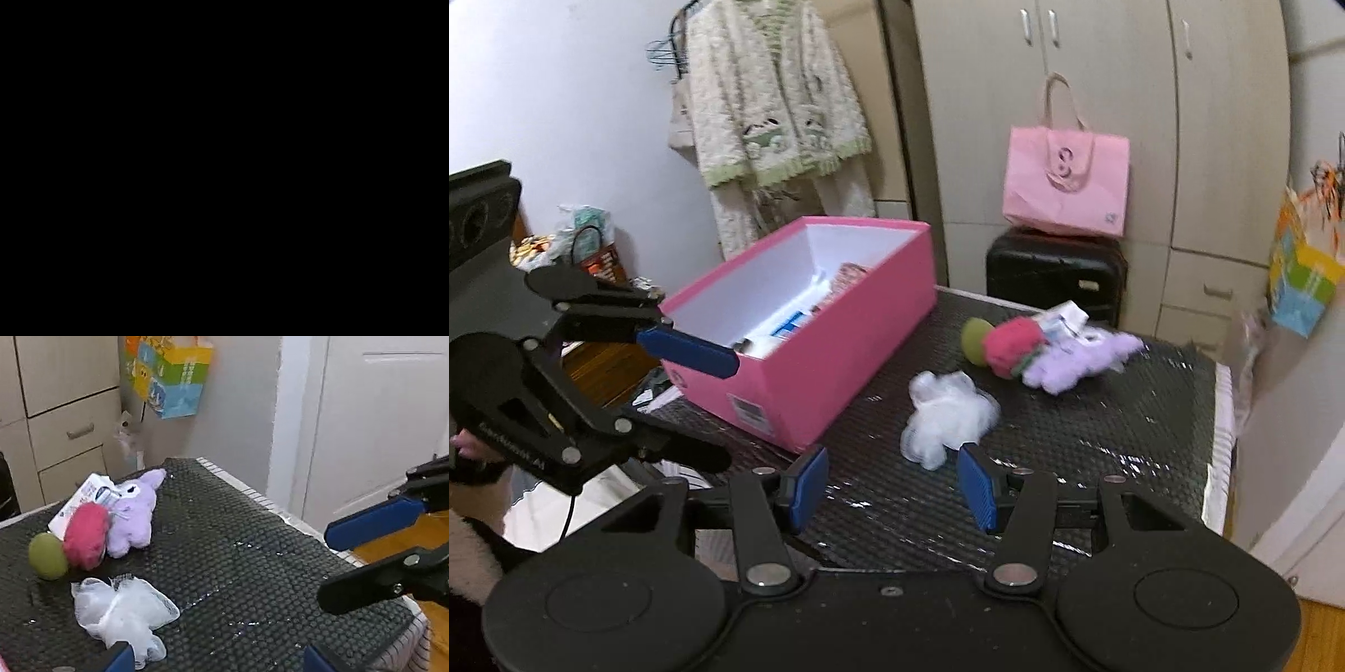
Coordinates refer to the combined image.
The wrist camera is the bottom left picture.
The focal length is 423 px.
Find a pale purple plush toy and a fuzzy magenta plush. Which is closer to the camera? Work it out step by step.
Pale purple plush toy: at (134, 520), depth ≈ 42.1 cm
Fuzzy magenta plush: at (87, 535), depth ≈ 37.8 cm
Depths: 37.8 < 42.1
Closer to the camera: fuzzy magenta plush
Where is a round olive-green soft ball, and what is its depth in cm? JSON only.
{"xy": [48, 557], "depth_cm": 37.8}
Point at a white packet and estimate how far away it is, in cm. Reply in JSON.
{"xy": [89, 492], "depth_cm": 43.1}
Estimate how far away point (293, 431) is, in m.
0.97
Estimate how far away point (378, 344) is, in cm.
97.1
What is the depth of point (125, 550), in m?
0.42
